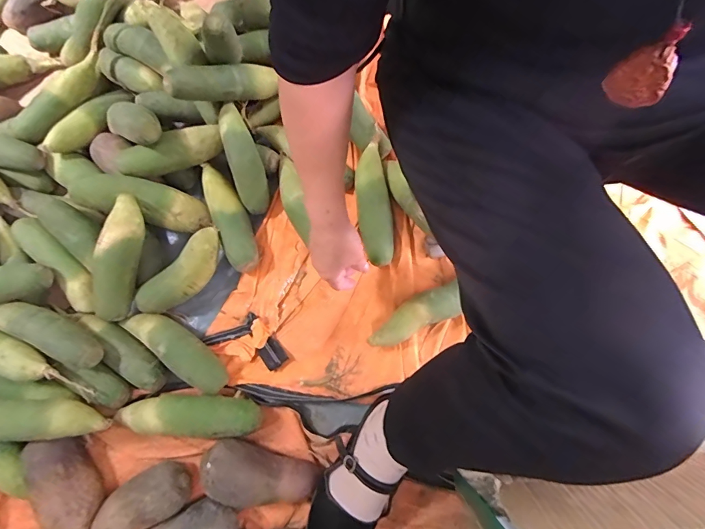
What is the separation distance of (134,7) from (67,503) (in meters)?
0.830

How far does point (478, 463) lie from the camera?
0.996ft

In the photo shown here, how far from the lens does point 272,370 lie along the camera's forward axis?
0.635 meters

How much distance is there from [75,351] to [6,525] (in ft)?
0.975

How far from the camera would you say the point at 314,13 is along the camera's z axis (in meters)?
0.276

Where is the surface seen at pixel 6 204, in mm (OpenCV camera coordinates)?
(-594, -103, 679)

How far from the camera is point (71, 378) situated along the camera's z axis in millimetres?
600

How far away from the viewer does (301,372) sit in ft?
2.094

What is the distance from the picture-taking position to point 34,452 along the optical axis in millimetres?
563

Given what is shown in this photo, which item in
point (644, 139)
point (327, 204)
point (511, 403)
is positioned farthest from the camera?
point (327, 204)

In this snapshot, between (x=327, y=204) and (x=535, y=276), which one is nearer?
(x=535, y=276)

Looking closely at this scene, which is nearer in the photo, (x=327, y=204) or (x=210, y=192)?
(x=327, y=204)

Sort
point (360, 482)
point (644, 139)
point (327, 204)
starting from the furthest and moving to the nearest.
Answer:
1. point (360, 482)
2. point (327, 204)
3. point (644, 139)

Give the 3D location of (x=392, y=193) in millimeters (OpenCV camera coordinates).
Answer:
(66, -120, 673)

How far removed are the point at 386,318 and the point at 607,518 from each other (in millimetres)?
416

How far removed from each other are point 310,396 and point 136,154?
1.570ft

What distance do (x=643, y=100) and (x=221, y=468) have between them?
1.958 ft

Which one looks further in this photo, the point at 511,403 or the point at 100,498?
the point at 100,498

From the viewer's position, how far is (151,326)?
626mm

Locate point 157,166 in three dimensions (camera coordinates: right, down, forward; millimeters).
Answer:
(-319, -160, 649)

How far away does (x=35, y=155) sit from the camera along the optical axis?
2.297 ft

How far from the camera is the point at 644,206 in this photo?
2.255ft

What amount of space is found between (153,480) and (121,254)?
331 millimetres
